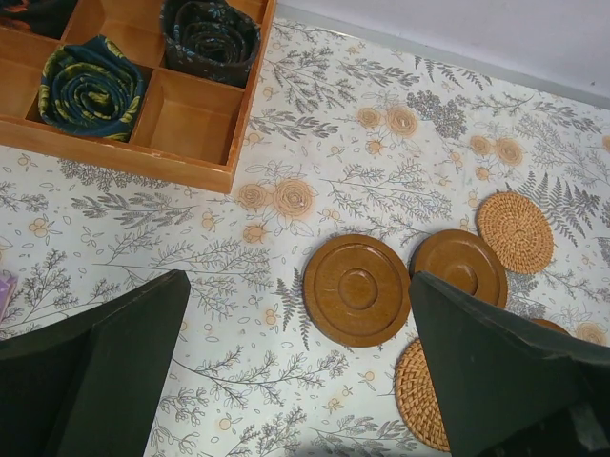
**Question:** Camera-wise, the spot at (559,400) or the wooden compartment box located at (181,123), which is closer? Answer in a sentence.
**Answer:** Of the spot at (559,400) and the wooden compartment box located at (181,123), the shallower in depth is the spot at (559,400).

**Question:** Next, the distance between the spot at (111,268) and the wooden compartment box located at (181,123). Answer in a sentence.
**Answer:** The direct distance between the spot at (111,268) and the wooden compartment box located at (181,123) works out to 0.159 m.

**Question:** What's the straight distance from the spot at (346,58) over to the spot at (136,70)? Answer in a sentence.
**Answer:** The segment joining the spot at (346,58) and the spot at (136,70) has a length of 0.252 m.

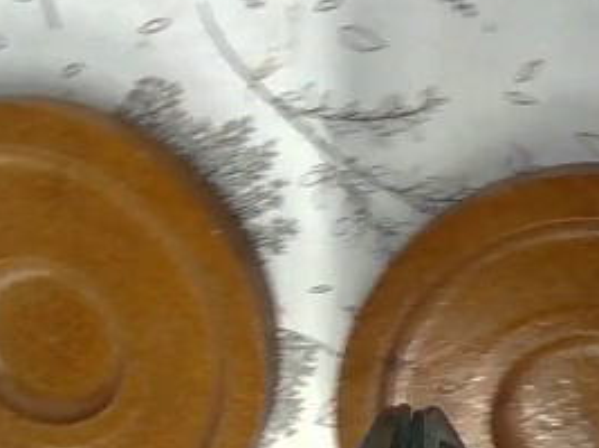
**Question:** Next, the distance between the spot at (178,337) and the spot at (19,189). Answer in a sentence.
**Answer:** The direct distance between the spot at (178,337) and the spot at (19,189) works out to 0.046 m.

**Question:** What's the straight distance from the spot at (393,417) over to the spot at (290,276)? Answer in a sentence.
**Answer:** The segment joining the spot at (393,417) and the spot at (290,276) has a length of 0.069 m.

